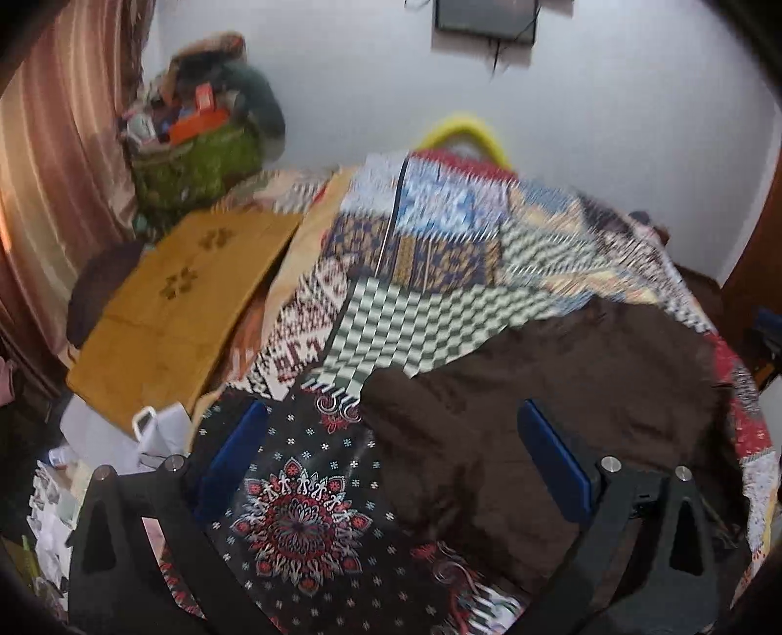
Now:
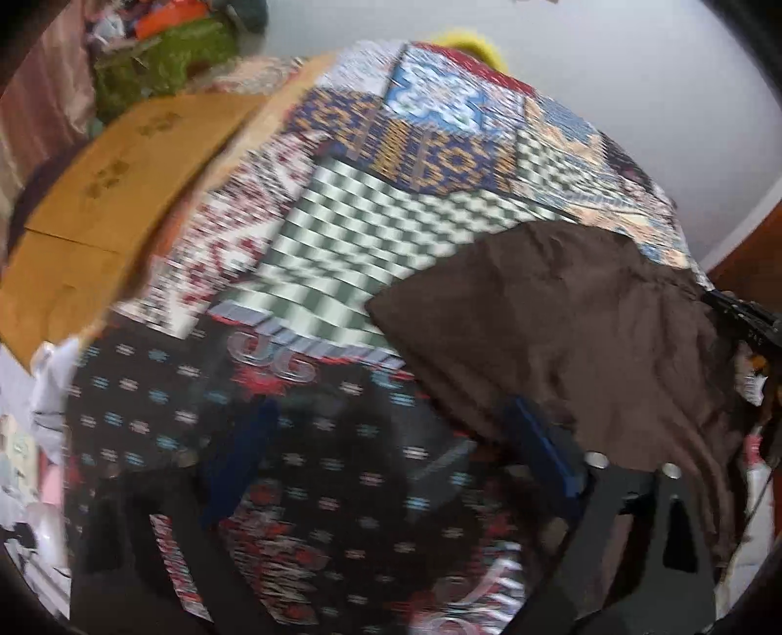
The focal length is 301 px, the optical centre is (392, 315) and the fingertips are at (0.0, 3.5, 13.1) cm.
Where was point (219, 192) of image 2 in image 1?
[288, 308]
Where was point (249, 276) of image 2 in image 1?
[317, 364]
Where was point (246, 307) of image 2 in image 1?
[319, 382]
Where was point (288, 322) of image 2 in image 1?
[347, 389]
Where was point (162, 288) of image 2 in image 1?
[259, 372]
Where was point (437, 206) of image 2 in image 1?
[439, 303]
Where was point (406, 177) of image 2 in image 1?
[415, 282]
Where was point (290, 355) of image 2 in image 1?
[349, 407]
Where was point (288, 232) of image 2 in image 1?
[338, 333]
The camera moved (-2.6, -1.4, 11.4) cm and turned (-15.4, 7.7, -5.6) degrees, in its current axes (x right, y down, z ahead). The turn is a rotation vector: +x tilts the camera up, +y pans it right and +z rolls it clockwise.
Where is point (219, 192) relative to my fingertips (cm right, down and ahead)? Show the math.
Same point in image 1: (288, 308)
Lens distortion: too large to triangulate
Depth ≈ 20.0 cm
Right of the camera ≈ -14.1 cm
Down from the camera ≈ -10.0 cm
From the fingertips = (right, down, depth) - fingertips = (-14.1, -10.0, 20.0) - (0.0, 3.5, 13.1) = (-14.1, -13.5, 6.9) cm
Is that point where the fingertips would close? no
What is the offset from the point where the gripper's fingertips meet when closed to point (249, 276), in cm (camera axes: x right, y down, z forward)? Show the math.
Same point in image 1: (317, 364)
Lens distortion: too large to triangulate
Depth ≈ 18.8 cm
Right of the camera ≈ -9.8 cm
Down from the camera ≈ -2.7 cm
From the fingertips = (right, down, depth) - fingertips = (-9.8, -2.7, 18.8) - (0.0, 3.5, 13.1) = (-9.8, -6.2, 5.7) cm
Is that point where the fingertips would close? no
